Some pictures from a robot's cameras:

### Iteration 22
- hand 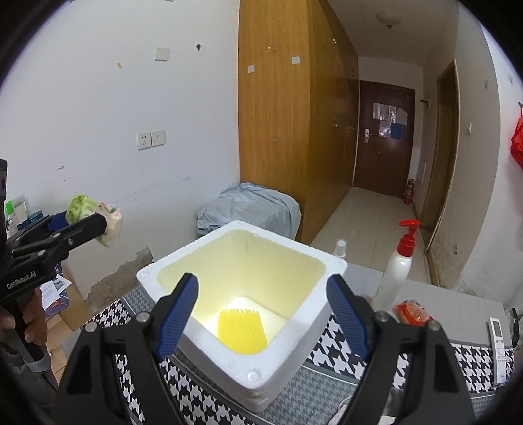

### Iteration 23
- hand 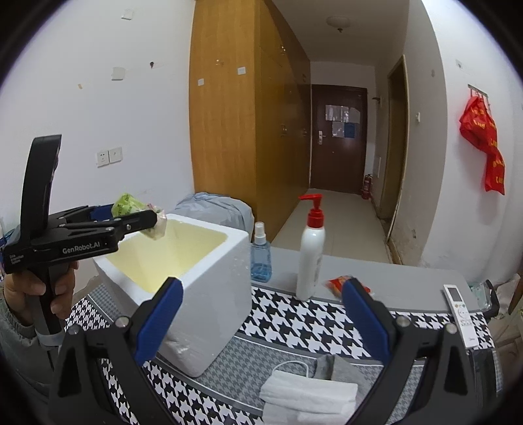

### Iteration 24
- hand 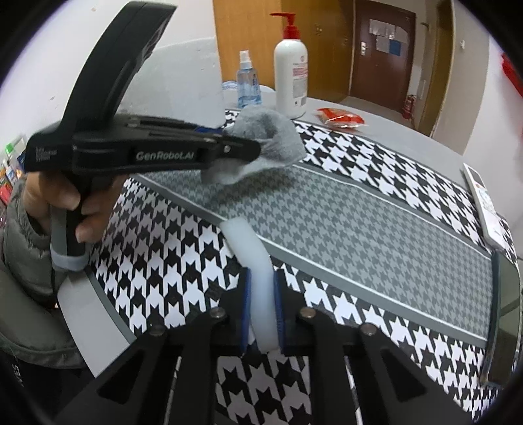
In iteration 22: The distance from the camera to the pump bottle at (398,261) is 238 mm.
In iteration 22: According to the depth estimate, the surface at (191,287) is 102 mm from the camera.
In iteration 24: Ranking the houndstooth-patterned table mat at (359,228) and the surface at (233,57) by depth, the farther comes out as the surface at (233,57).
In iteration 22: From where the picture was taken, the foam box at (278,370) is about 111 mm away.
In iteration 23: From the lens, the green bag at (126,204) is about 191 mm away.
